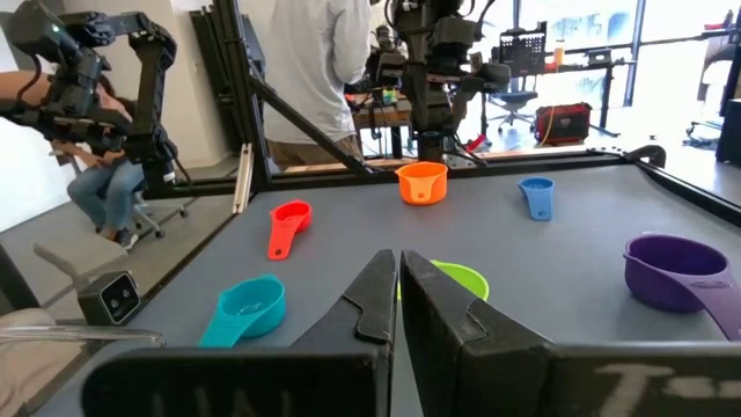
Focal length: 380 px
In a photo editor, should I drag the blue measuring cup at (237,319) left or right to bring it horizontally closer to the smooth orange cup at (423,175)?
right
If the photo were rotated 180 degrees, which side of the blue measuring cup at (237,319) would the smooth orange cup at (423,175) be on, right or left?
left
